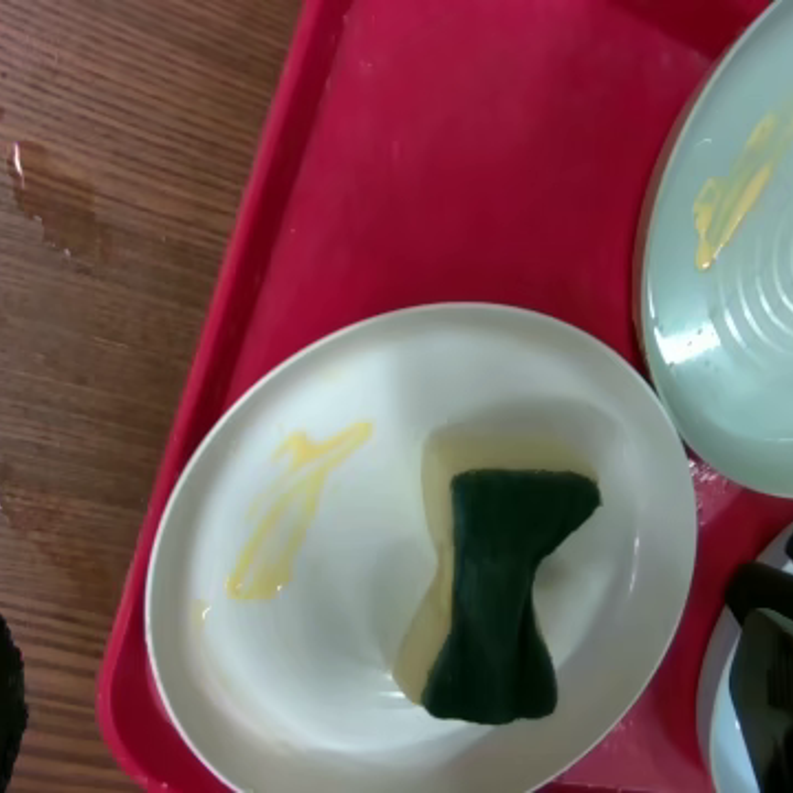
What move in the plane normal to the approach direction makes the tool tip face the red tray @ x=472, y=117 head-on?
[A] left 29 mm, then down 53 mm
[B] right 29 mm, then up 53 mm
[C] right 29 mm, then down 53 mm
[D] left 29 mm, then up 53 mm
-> B
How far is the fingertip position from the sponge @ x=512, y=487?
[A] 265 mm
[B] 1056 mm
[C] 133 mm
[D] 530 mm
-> C
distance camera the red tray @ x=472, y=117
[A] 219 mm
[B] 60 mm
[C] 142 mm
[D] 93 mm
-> A
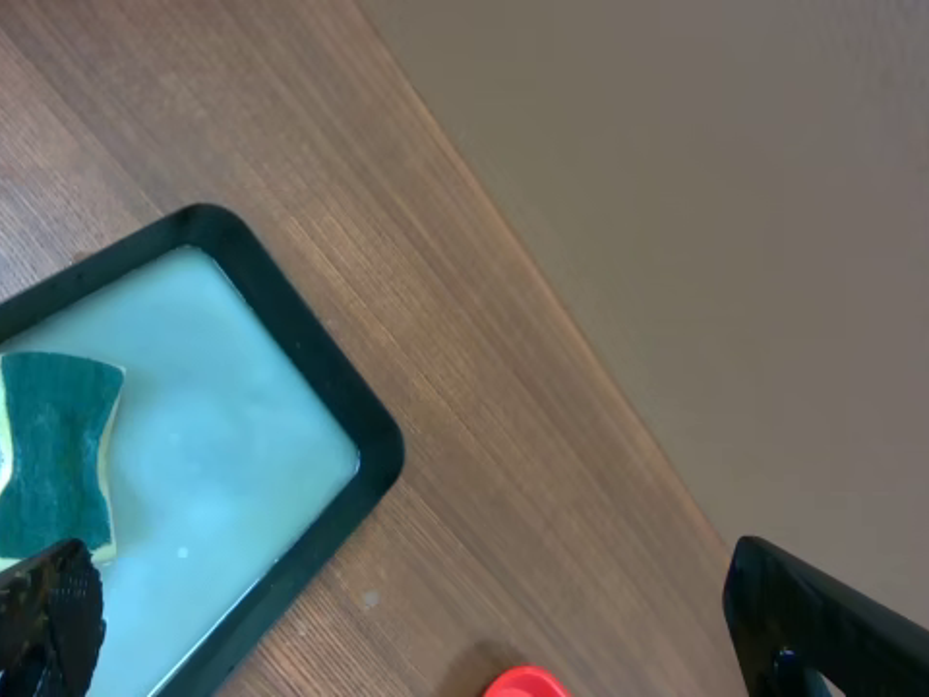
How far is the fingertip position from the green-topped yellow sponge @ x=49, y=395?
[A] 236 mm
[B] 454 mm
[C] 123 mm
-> A
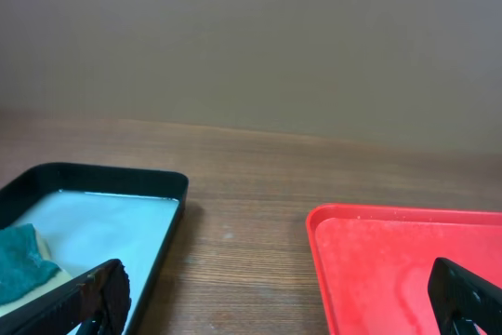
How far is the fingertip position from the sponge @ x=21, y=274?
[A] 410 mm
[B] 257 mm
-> B
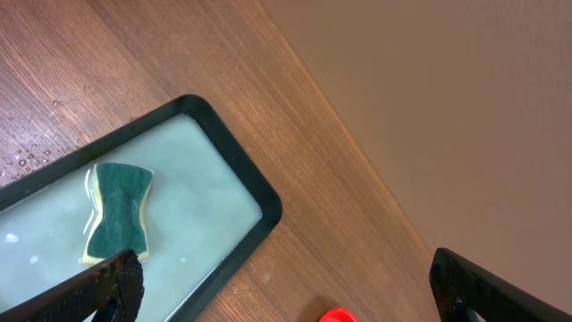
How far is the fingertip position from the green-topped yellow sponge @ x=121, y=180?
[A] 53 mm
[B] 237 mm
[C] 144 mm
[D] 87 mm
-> B
